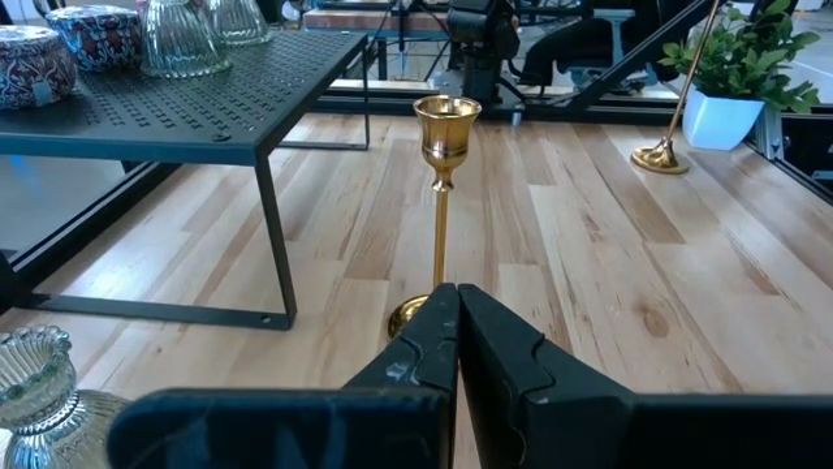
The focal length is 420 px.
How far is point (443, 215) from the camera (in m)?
0.239
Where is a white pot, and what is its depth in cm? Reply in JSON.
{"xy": [719, 117], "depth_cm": 52.0}
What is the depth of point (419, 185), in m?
0.467
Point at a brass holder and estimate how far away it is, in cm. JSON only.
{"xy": [447, 112], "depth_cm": 21.2}
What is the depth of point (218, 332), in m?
0.292
